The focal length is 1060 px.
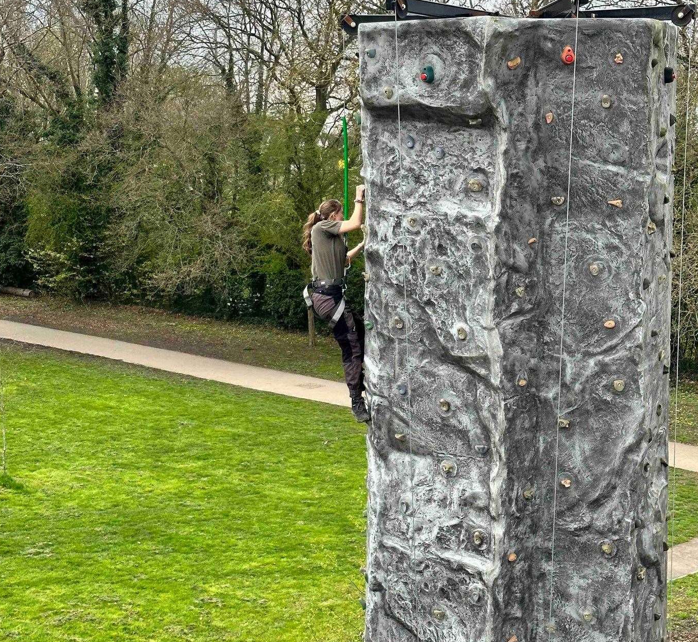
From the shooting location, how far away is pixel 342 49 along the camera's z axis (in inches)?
761

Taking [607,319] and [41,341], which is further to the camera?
[41,341]

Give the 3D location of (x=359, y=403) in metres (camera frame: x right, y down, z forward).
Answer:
(0.06, 0.51, 6.63)

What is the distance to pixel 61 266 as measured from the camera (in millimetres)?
25372

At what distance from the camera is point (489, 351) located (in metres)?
4.65

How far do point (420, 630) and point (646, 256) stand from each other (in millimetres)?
1998

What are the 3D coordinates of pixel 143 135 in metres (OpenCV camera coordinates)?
(-4.35, -3.94, 22.56)

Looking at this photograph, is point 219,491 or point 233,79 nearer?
point 219,491

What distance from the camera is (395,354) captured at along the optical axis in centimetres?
495

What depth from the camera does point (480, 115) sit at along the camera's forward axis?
4542mm

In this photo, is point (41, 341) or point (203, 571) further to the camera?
point (41, 341)

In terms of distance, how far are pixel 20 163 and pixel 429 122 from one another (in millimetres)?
19600

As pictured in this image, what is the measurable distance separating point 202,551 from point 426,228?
245 inches

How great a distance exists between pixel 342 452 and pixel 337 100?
9134mm

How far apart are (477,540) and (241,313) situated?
62.0ft

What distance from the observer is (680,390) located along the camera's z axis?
1807cm

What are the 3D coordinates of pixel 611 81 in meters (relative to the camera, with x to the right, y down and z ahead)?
(1.12, -1.02, 4.52)

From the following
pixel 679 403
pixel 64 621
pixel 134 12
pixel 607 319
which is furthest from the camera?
pixel 134 12

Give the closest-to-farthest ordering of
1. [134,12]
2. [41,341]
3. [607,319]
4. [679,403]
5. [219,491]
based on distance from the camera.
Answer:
[607,319] → [219,491] → [679,403] → [41,341] → [134,12]

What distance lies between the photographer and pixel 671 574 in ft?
32.1

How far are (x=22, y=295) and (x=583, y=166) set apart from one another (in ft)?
80.0

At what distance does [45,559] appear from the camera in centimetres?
988

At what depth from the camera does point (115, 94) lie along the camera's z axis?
24638 millimetres
